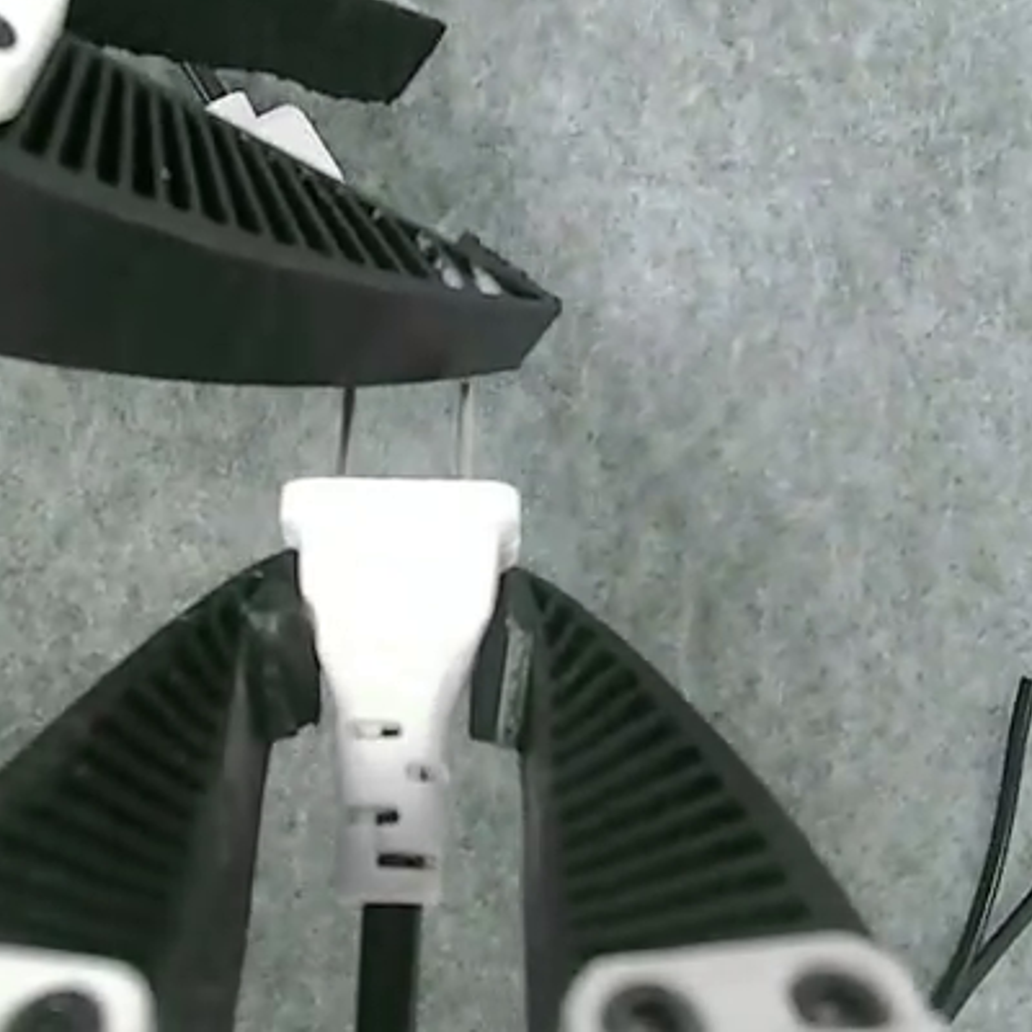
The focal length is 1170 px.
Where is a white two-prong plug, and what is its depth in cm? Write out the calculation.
Pixel: (401, 558)
Edge pixels: (399, 478), (399, 899)
Size in pixels = 899 − 478 = 421 px
Actual size ≈ 4.7 cm
Distance = focal length × actual size ÷ size in pixels = 1170 × 4.7 ÷ 421 = 13.1 cm
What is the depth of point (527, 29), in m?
0.291
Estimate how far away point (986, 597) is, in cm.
33.9
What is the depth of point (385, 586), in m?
0.128
